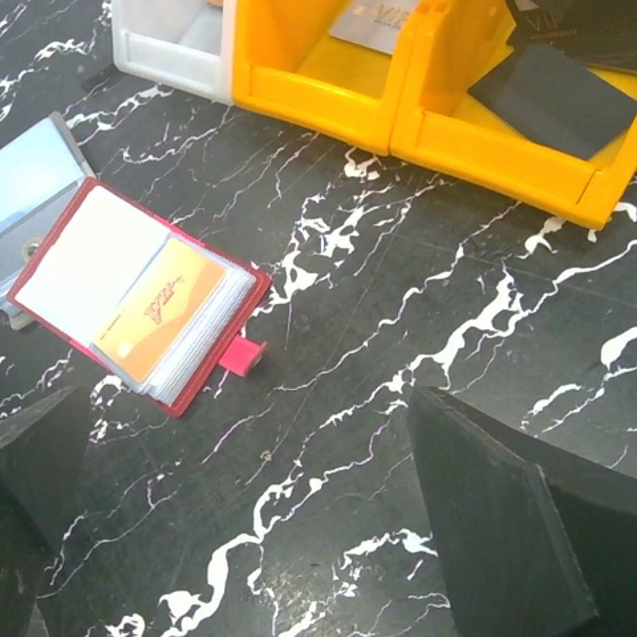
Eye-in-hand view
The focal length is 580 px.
Splitting the photo down the middle, which half would be safe to throw away if the gold VIP card at (182, 275) is needed, left or right?
Right.
Compared with the spot now at the image centre, does the gold VIP card at (182, 275) slip out of the picture later or earlier when the camera turns left?
Later.
